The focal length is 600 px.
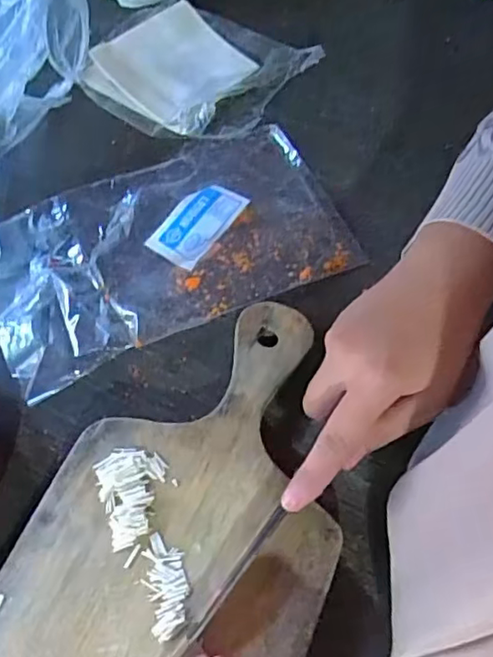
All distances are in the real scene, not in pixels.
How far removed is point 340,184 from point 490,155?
11.2cm

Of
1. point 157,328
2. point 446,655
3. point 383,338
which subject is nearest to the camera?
point 446,655

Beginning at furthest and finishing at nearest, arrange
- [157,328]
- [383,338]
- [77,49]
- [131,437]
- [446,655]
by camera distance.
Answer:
[77,49] → [157,328] → [131,437] → [383,338] → [446,655]

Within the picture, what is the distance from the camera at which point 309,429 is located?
1.193 ft

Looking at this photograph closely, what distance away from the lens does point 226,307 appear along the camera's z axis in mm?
399

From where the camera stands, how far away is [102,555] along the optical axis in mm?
318

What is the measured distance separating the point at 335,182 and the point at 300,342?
143 mm

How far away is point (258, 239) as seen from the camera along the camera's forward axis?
424mm

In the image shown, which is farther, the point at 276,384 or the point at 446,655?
the point at 276,384

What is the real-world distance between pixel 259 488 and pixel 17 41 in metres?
0.350

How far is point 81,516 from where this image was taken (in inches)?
12.86

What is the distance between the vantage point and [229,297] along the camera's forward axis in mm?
402

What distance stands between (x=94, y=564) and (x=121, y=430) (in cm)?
7.3

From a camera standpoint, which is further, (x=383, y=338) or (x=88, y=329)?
(x=88, y=329)

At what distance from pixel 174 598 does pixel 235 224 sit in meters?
0.246

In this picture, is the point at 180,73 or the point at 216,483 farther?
the point at 180,73

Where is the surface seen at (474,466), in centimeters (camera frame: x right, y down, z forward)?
(10.1, 6.1, 27.4)

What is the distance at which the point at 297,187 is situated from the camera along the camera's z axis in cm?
44.5

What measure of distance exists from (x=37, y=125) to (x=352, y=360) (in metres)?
0.319

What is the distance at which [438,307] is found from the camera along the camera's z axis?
31.7 centimetres

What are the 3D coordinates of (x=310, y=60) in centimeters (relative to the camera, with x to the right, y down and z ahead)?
(5.3, -22.2, 49.4)

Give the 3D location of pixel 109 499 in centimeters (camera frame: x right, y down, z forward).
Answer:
(-7.5, 9.4, 33.0)

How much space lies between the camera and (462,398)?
328 mm
